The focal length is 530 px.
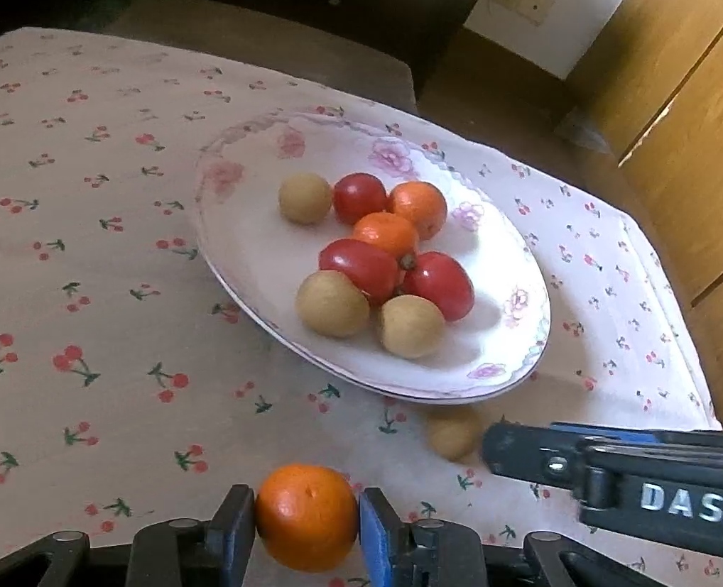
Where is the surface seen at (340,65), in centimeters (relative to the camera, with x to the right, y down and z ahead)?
(-1.5, -21.3, 46.2)

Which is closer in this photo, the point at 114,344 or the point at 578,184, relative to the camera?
the point at 114,344

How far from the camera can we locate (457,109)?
116.6cm

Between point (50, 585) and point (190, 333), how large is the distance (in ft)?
0.48

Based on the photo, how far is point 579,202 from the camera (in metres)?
0.44

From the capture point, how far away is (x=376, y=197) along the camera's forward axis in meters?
0.27

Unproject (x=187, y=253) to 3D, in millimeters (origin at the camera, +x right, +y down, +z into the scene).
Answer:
(-79, -20, 234)

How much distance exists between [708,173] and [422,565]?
1.02 meters

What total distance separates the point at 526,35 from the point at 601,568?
1505 mm

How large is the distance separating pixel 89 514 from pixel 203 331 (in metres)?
0.09

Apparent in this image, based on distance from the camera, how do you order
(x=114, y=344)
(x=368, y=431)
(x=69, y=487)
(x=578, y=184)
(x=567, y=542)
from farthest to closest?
1. (x=578, y=184)
2. (x=368, y=431)
3. (x=114, y=344)
4. (x=69, y=487)
5. (x=567, y=542)

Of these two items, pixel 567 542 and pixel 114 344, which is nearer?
pixel 567 542

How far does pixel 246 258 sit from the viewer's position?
0.23m

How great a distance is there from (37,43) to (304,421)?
342mm

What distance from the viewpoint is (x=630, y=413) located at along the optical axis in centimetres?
29.2

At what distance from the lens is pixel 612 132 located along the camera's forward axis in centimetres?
114.2

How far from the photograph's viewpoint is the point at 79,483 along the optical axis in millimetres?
150

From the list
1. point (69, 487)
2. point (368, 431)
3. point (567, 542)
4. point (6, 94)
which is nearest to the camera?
point (567, 542)

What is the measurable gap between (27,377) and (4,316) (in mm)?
30

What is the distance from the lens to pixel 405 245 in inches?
10.06

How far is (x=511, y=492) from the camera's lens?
0.22 m

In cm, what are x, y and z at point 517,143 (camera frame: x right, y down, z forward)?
(37.3, -36.5, 120.1)
